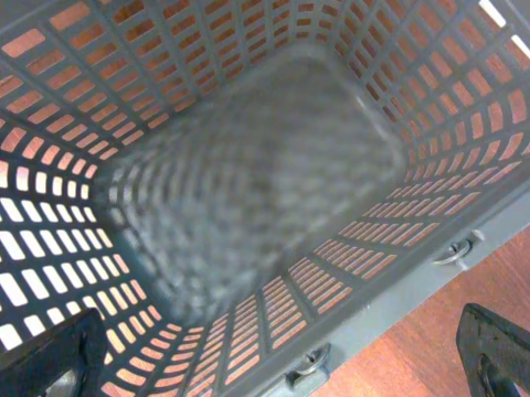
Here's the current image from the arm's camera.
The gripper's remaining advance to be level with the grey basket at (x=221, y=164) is 14 inches.
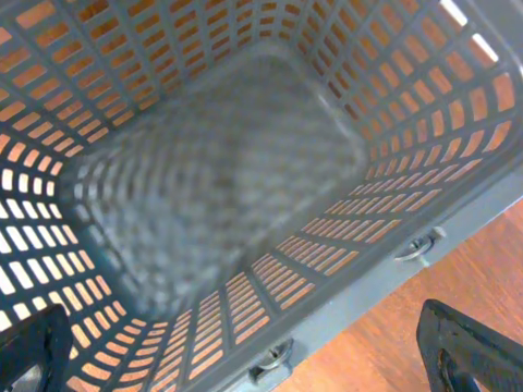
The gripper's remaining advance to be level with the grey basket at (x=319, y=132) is 15 inches.
